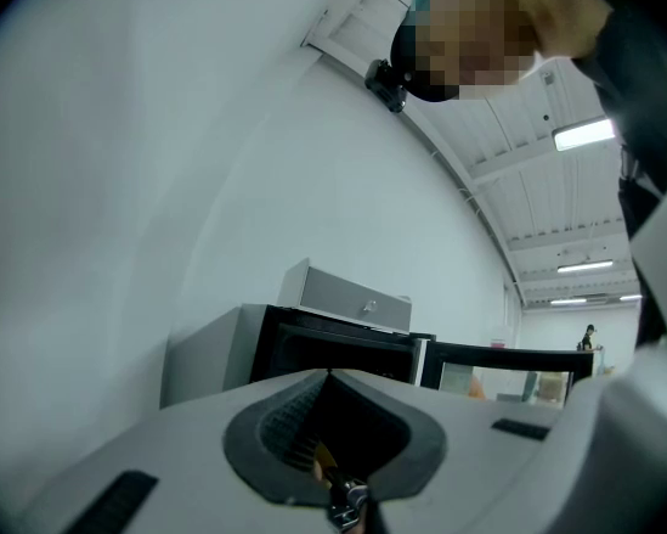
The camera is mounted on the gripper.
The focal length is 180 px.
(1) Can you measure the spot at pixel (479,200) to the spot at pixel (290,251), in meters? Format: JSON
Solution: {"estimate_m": 2.508}
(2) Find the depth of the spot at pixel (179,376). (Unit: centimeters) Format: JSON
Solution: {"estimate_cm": 36.1}
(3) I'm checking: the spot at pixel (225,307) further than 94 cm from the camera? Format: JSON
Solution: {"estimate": false}
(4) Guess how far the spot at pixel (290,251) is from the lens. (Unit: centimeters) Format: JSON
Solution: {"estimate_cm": 62.9}
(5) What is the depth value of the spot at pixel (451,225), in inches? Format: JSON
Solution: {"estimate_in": 56.9}
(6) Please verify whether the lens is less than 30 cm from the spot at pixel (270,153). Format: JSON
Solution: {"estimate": false}
